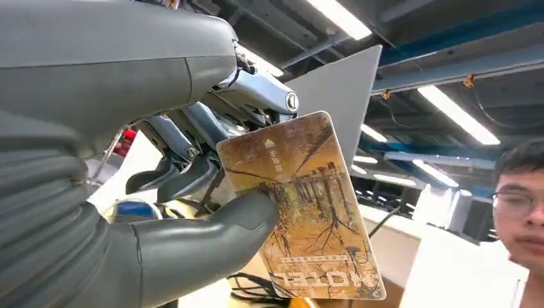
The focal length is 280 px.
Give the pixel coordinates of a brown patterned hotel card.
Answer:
(308, 212)

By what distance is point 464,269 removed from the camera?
0.330m

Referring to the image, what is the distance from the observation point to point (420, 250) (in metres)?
0.315
